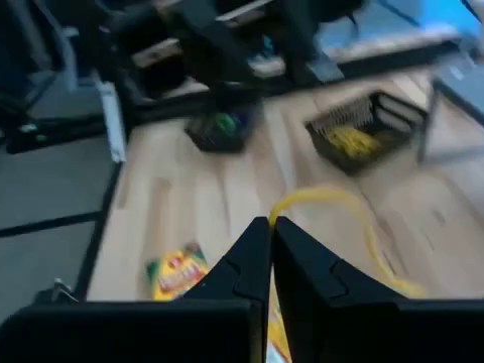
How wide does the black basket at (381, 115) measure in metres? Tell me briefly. Around 0.159 m across.
